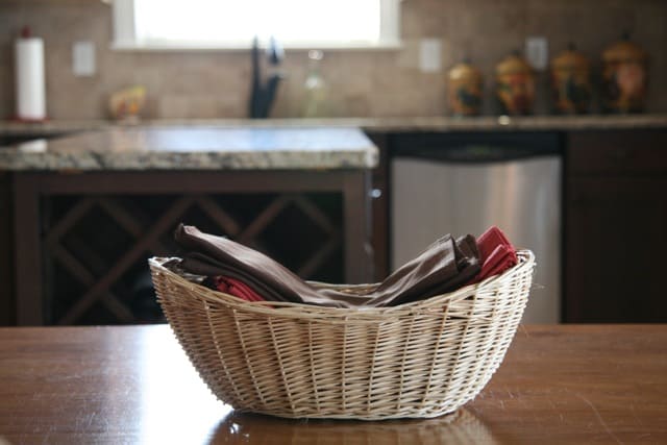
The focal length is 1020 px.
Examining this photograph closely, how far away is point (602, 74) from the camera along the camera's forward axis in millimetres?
4582

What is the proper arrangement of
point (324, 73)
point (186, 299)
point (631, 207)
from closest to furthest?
1. point (186, 299)
2. point (631, 207)
3. point (324, 73)

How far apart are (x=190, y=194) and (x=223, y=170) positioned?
109 mm

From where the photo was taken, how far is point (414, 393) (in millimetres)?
782

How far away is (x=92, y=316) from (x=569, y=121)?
2251mm

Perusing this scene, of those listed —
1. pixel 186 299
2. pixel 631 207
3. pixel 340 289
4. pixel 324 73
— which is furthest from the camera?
pixel 324 73

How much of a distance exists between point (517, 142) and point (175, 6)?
1797mm

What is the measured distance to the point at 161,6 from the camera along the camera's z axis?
481 centimetres

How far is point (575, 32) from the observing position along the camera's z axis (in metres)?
4.70

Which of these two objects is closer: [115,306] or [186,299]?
[186,299]

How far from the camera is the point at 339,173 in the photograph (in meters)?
2.23

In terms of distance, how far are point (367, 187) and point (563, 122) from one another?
1.93 m

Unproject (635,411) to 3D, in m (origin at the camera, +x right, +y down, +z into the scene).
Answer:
(0.24, 0.15, 0.80)

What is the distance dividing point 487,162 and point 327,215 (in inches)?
63.7

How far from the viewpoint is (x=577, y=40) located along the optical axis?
185 inches

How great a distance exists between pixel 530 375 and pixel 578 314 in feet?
10.7

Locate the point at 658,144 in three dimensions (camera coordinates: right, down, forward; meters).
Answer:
(1.26, -0.30, 3.97)

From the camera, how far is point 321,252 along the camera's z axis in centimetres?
230

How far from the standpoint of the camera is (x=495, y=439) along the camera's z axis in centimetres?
74

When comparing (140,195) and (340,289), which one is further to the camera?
(140,195)

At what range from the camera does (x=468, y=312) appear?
772mm

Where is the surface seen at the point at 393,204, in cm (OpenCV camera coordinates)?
(24, -7, 402)

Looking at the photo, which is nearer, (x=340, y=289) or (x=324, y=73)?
(x=340, y=289)
